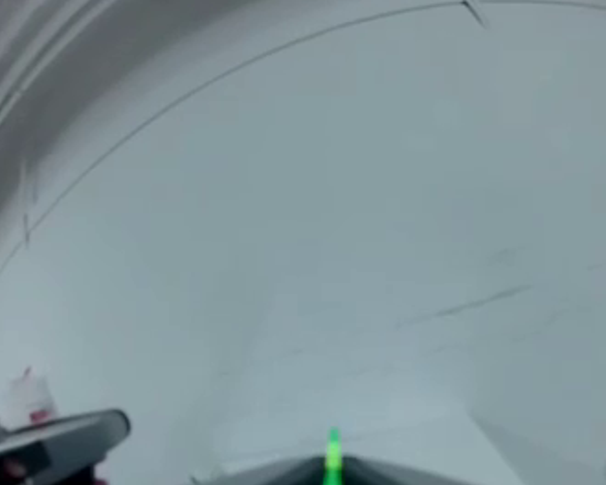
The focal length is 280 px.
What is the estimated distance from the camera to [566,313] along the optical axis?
587 mm

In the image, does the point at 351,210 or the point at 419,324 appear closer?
the point at 419,324

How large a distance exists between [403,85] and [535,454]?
49.27 inches

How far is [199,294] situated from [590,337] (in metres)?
1.266

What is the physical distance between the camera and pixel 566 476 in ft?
1.453

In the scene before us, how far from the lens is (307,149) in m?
0.895

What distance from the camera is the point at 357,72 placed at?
907 mm

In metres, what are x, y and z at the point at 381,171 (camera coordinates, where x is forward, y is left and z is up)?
(0.819, -0.224, 0.214)

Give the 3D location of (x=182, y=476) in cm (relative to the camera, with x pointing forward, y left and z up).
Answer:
(81.5, 52.4, -89.3)

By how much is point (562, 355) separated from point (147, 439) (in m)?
1.555

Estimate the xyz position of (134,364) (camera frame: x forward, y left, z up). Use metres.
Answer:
(0.952, 0.684, -0.442)

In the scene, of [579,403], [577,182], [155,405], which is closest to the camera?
[579,403]

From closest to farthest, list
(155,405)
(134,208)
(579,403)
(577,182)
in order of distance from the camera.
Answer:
(579,403), (577,182), (155,405), (134,208)

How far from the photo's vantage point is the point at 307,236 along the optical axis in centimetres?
84.1

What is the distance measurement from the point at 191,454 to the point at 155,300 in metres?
0.606

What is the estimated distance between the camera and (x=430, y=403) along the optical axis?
646 millimetres

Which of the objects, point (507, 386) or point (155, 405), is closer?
point (507, 386)

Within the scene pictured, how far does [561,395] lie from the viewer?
1.745 ft

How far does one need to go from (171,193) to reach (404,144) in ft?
2.641

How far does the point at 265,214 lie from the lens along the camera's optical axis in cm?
89.2

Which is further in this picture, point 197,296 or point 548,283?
point 197,296

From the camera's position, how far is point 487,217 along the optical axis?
0.711 m

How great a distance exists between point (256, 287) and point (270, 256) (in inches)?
4.20
